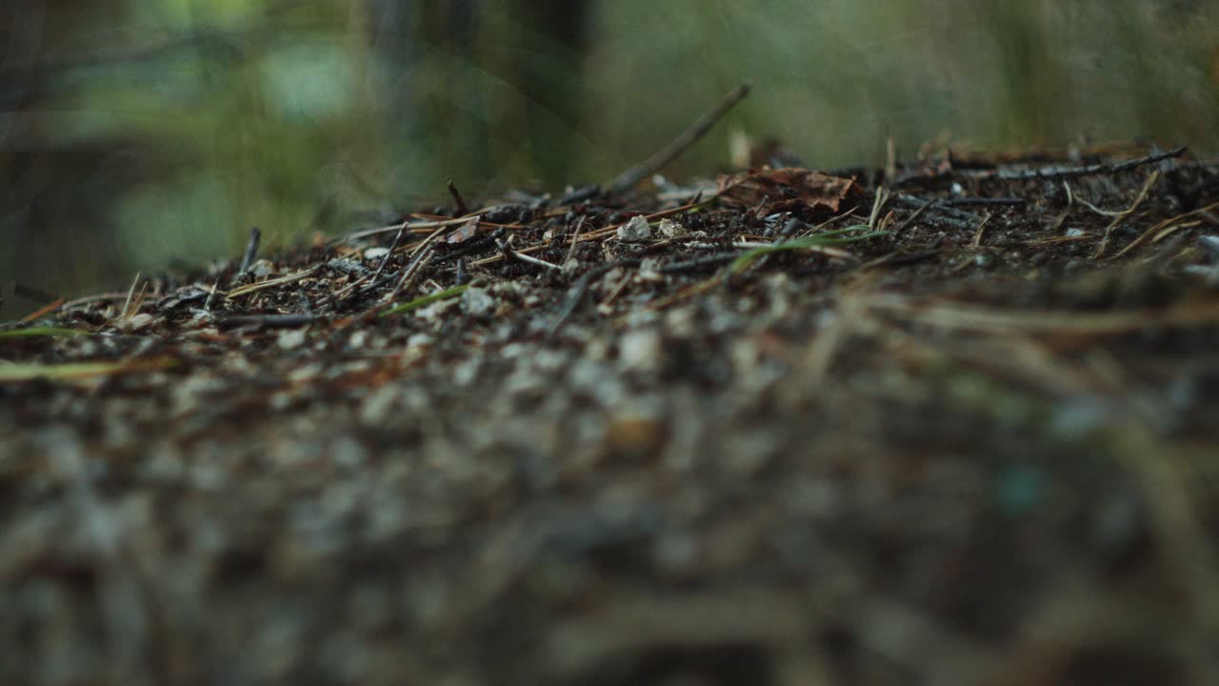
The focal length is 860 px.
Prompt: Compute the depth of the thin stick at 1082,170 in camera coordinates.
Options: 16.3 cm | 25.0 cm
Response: 25.0 cm

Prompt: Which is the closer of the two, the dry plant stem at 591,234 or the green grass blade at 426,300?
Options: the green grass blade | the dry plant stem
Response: the green grass blade

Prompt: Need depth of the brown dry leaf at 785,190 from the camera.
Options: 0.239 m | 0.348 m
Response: 0.239 m

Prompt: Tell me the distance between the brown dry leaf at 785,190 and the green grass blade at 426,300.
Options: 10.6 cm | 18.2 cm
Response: 10.6 cm

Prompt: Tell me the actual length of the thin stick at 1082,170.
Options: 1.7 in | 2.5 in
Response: 2.5 in

